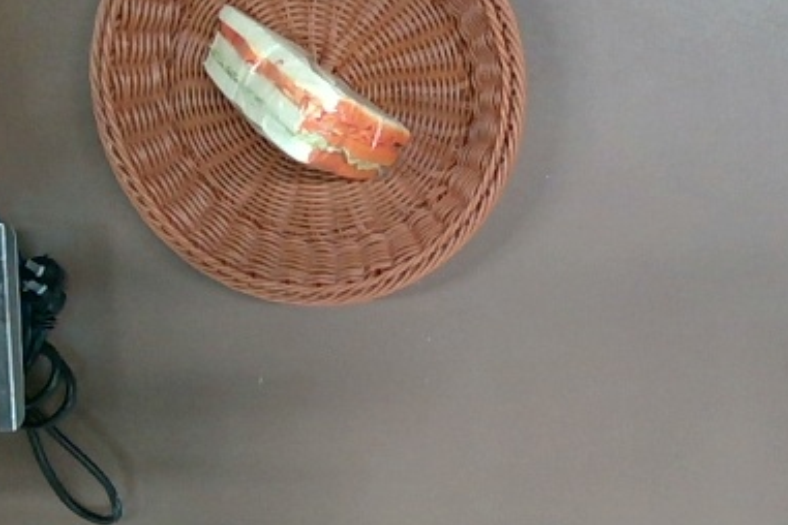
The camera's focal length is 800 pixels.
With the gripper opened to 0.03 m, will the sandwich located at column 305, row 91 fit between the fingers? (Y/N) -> N
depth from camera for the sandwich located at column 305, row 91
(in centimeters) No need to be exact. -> It's roughly 48 cm from the lens.
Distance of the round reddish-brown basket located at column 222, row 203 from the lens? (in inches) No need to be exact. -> Depth: 23 in.
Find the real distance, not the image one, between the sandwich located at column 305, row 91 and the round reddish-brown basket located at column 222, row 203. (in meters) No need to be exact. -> Looks like 0.15 m.
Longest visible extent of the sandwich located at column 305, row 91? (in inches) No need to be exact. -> 6 in end to end.
